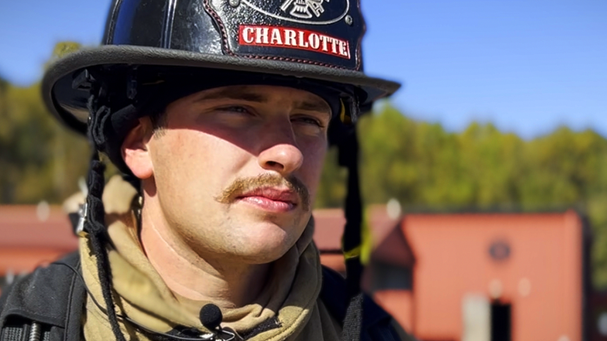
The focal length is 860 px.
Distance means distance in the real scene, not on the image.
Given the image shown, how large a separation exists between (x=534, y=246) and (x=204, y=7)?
1117 inches

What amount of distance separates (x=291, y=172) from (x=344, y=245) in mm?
519

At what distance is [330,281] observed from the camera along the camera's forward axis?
7.78 ft

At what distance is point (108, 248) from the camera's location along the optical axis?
6.67 feet

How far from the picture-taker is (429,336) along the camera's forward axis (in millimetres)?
29642

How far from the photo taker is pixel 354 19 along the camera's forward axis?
197 cm

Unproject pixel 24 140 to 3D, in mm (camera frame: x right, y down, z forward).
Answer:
(-14417, -1568, 45317)

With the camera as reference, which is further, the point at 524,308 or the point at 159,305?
the point at 524,308

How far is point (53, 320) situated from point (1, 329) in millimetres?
100

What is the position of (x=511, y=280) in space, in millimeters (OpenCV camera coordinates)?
(7075, 3743, 29164)

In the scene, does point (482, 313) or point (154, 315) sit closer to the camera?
point (154, 315)

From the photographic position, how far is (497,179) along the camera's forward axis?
59480 millimetres

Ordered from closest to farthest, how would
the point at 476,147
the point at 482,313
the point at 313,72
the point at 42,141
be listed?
the point at 313,72 → the point at 482,313 → the point at 42,141 → the point at 476,147

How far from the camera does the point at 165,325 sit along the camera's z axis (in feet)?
6.10

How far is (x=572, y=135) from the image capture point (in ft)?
202

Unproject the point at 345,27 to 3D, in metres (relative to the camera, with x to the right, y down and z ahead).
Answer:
(0.10, -0.32, 1.94)

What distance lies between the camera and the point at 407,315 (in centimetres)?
2731

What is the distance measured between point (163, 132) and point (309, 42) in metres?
0.38

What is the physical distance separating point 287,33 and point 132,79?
1.17 feet

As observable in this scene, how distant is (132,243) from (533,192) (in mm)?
58295

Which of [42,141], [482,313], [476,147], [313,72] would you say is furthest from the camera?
[476,147]

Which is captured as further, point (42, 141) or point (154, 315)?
point (42, 141)

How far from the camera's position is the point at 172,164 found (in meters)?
1.90
